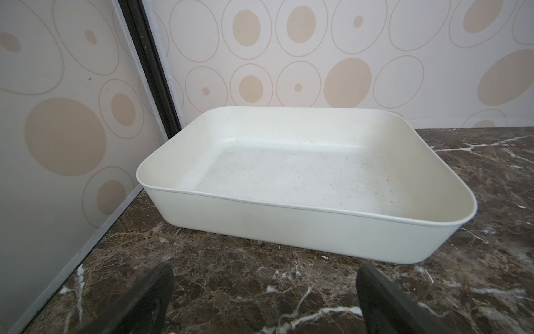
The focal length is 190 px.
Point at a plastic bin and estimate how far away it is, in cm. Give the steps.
Pixel: (288, 228)
Opposite edges: (158, 148), (476, 202)
Size in pixels = √((476 − 158)² + (202 − 148)²) = 323 px
Actual size ≈ 35.7 cm
Distance from the camera = focal length × actual size ÷ size in pixels = 190 × 35.7 ÷ 323 = 21.0 cm
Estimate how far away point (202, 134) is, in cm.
37.3
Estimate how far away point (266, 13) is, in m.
0.374
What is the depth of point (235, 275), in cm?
20.4
